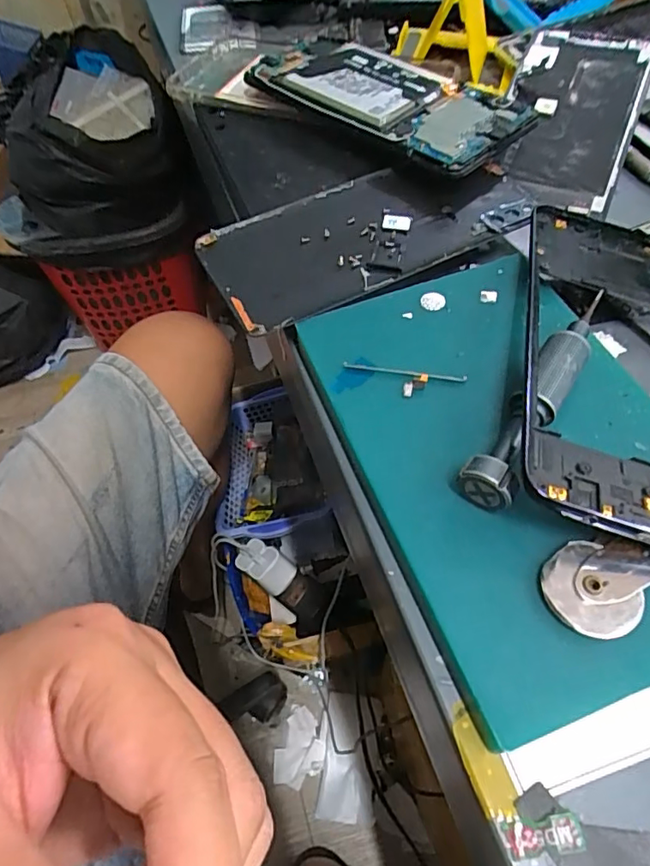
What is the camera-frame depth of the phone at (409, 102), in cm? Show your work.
Edge pixels: (260, 58), (508, 147)
Actual size across the view ≈ 14.2 cm
Apparent size = √((508 − 260)² + (147 − 58)²) = 263 px
Focal length ≈ 530 px
Distance from the camera = focal length × actual size / apparent size = 530 × 14.2 / 263 = 28.6 cm
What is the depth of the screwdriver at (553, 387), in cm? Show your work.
Edge pixels: (600, 290), (484, 509)
Actual size across the view ≈ 8.6 cm
Apparent size = √((600 − 484)² + (509 − 290)²) = 248 px
Distance from the camera = focal length × actual size / apparent size = 530 × 8.6 / 248 = 18.4 cm
